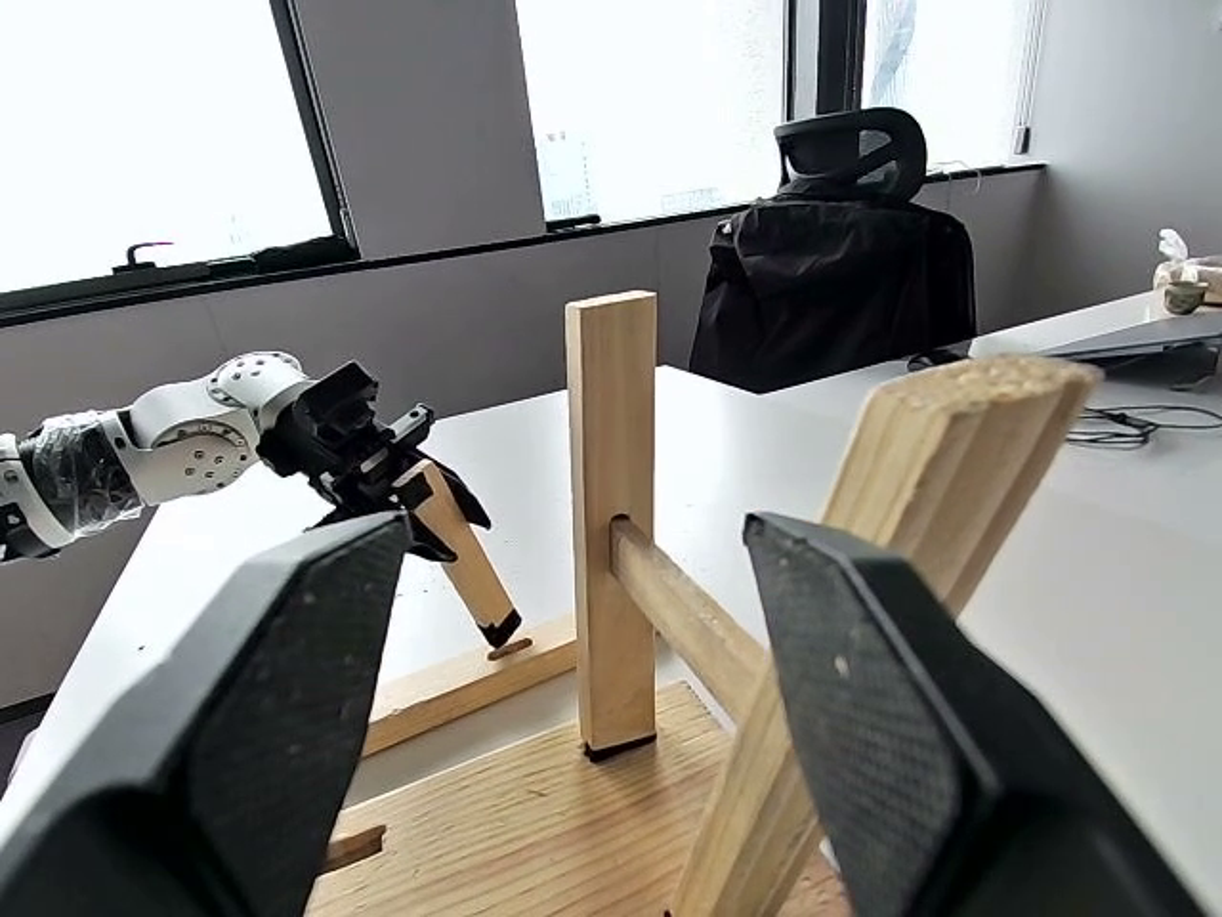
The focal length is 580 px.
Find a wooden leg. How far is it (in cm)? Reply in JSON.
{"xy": [613, 329], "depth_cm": 24.4}
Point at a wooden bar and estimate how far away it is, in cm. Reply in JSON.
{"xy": [722, 654], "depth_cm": 19.4}
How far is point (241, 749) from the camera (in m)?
0.06
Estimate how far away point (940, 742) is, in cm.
5.4
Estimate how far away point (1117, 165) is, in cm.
179.3
